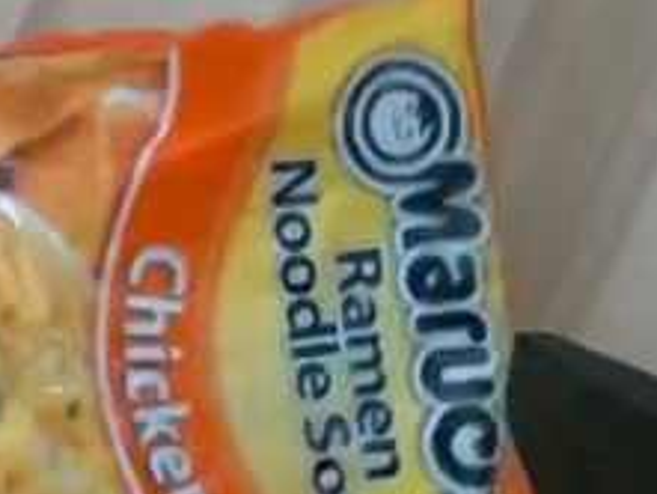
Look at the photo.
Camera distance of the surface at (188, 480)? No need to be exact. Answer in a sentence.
That's 16 centimetres.
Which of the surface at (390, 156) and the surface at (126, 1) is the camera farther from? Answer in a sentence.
It would be the surface at (126, 1).
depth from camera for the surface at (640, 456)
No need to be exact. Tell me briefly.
About 9 centimetres from the camera.
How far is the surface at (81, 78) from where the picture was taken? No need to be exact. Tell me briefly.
Depth: 15 centimetres.
